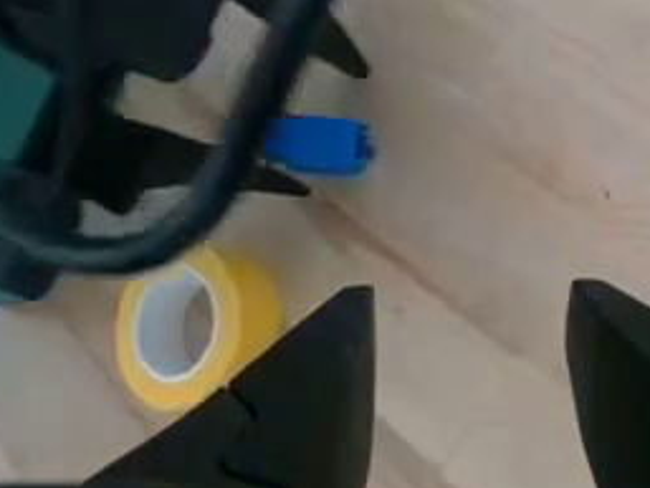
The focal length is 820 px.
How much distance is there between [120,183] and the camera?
247mm

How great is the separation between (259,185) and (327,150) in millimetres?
27

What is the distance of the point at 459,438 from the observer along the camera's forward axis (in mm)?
266

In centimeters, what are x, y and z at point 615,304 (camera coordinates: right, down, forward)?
(3.5, 0.7, 9.6)

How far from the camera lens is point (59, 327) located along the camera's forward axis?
38.7cm

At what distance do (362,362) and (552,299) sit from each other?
0.18m

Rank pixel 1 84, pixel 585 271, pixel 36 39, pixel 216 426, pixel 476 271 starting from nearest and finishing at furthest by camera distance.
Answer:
pixel 216 426, pixel 36 39, pixel 585 271, pixel 476 271, pixel 1 84

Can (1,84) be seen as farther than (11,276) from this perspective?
Yes

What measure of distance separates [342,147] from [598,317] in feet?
0.67

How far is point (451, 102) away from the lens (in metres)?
0.28

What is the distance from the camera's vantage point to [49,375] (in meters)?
0.39

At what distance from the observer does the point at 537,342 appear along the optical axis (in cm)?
25.4

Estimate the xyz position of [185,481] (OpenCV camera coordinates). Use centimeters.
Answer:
(-1.0, 1.7, 6.1)

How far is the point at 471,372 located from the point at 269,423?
206 millimetres

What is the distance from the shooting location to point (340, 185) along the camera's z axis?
1.008ft

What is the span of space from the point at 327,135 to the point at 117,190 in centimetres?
8.0

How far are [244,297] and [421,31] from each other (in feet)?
0.38

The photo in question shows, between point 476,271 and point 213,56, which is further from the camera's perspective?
point 213,56

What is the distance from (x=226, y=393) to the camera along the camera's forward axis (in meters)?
0.07

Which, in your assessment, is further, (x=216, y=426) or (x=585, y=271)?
(x=585, y=271)

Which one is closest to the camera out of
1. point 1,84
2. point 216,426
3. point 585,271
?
point 216,426

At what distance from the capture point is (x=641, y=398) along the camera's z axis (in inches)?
3.17

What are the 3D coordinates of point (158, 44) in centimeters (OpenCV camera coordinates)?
(-4.0, -4.8, 19.6)
